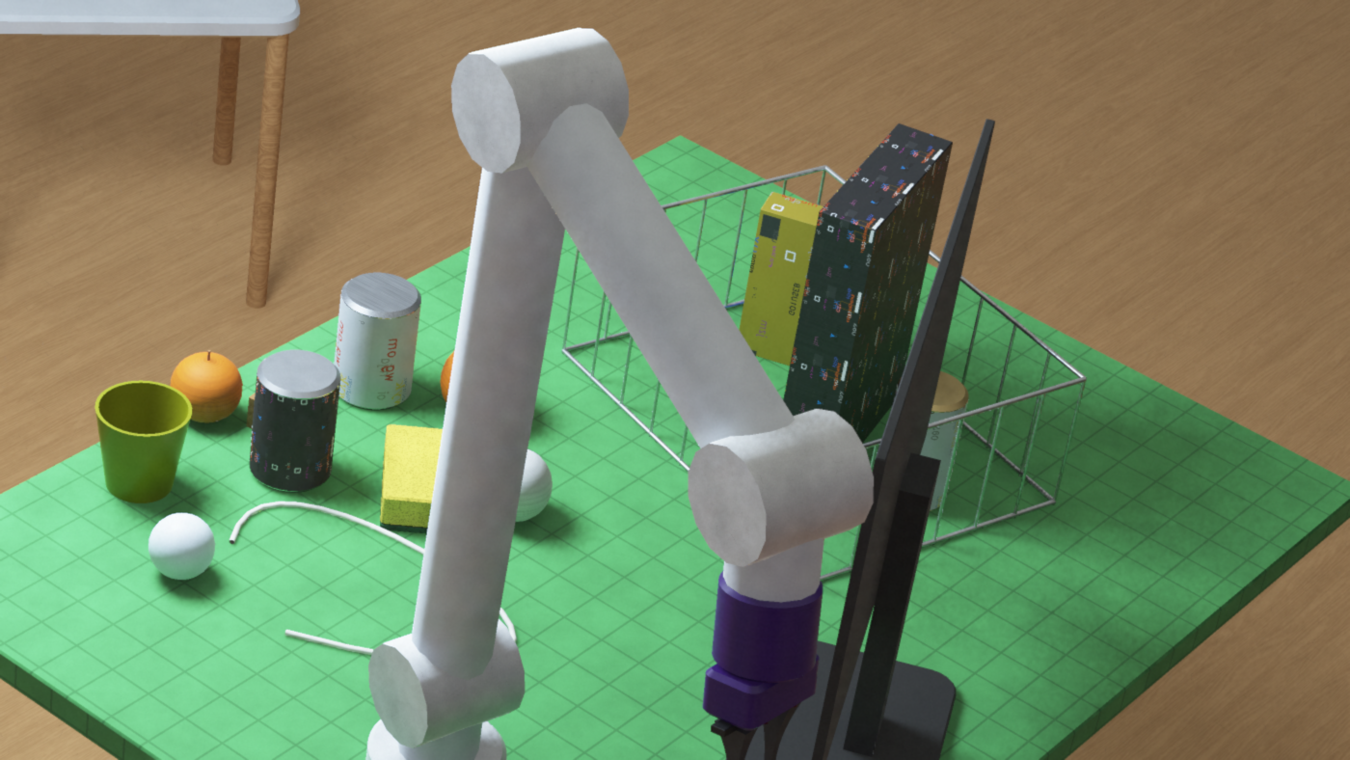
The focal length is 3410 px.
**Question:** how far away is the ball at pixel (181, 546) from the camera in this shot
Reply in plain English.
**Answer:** The range from the camera to the ball at pixel (181, 546) is 2.89 m.

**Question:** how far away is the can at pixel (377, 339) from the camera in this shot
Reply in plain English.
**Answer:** The range from the camera to the can at pixel (377, 339) is 3.13 m.

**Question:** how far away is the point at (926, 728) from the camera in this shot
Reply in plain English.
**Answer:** The range from the camera to the point at (926, 728) is 2.89 m.

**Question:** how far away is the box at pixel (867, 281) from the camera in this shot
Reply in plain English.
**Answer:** The range from the camera to the box at pixel (867, 281) is 3.04 m.

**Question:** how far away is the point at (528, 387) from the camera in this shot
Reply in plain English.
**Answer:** The range from the camera to the point at (528, 387) is 2.51 m.

